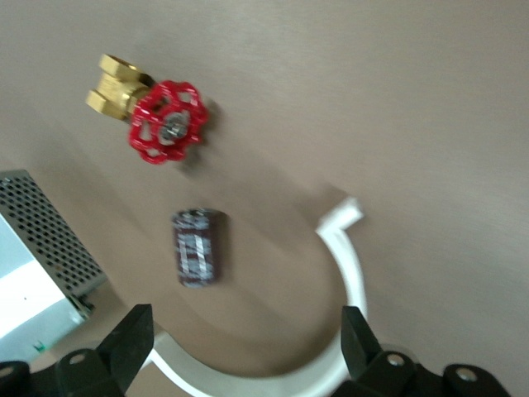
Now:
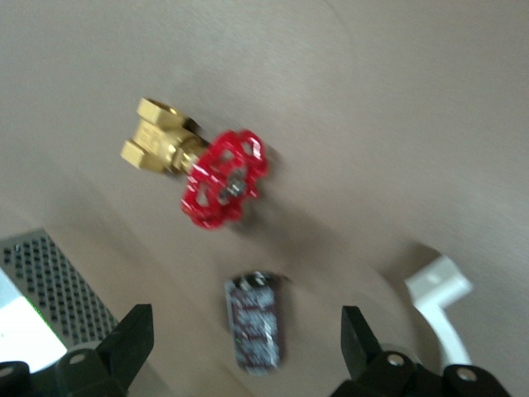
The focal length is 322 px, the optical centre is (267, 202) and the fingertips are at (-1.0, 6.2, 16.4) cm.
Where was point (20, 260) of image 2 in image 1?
[3, 191]
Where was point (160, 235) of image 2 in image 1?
[122, 175]
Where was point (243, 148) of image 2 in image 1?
[180, 95]
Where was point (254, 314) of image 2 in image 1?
[193, 240]
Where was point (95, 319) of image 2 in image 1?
[67, 245]
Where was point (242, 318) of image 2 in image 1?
[182, 241]
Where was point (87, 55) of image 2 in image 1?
[61, 17]
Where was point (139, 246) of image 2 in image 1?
[105, 185]
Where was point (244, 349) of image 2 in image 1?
[183, 267]
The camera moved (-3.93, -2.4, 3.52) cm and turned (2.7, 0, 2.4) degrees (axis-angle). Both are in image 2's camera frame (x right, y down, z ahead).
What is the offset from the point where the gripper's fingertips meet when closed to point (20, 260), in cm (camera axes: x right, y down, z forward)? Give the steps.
Same point in image 1: (3, 191)
Lens distortion: small
With the camera's turn undone = (3, 191) rotated by (-2.7, 0, -2.4) degrees = (3, 217)
Disparity in y = 217 - 260 = -43 px
Pixels from centre = 217 - 202 = 15 px
Depth = (focal length · move down - pixels from centre · move ahead) / disparity = (322 · (-2.4) - 15 · 3.52) / (-43) = (-772.8 - 52.8) / (-43) = -825.6 / (-43) = 19.2 cm
Right of the camera ≈ -14.9 cm
Down from the camera ≈ 3.6 cm
From the fingertips = (right, down, depth) - fingertips = (-14.9, 3.6, 19.2) - (-1.0, 6.2, 16.4) = (-13.9, -2.6, 2.8) cm
Would the fingertips close on that exact spot? no
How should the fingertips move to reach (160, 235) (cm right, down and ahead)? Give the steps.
Same point in image 1: (122, 175)
Lens distortion: small
With the camera's turn undone = (122, 175) rotated by (-2.7, 0, -2.4) degrees = (122, 196)
Disparity in y = 196 - 235 = -39 px
Pixels from centre = 196 - 202 = -6 px
Depth = (focal length · move down - pixels from centre · move ahead) / disparity = (322 · (-2.4) - (-6) · 3.52) / (-39) = (-772.8 - (-21.12)) / (-39) = -751.68 / (-39) = 19.3 cm
Right of the camera = (x - centre x) · depth / focal length = (160 - 267) · 19.3 / 322 = -6.4 cm
Down from the camera = (y - centre y) · depth / focal length = (235 - 202) · 19.3 / 322 = 2.0 cm
From the fingertips = (right, down, depth) - fingertips = (-6.4, 2.0, 19.3) - (-1.0, 6.2, 16.4) = (-5.4, -4.2, 2.9) cm
Would the fingertips close on that exact spot? no
